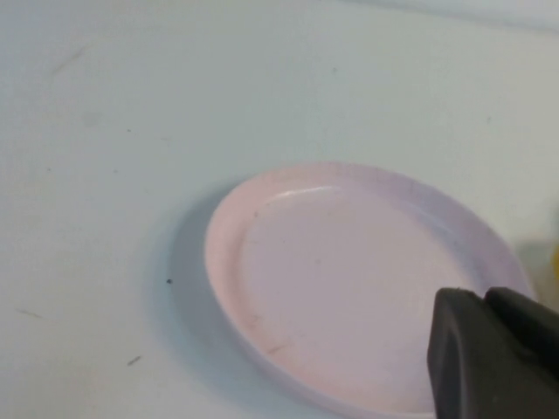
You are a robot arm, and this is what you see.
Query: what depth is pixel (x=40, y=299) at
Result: 261 mm or so.
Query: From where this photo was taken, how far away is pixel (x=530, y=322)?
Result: Around 94 mm.
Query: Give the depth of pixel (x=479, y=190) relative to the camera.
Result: About 406 mm.
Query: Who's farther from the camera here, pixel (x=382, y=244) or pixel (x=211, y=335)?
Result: My answer is pixel (x=382, y=244).
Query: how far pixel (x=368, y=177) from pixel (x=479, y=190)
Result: I get 98 mm.
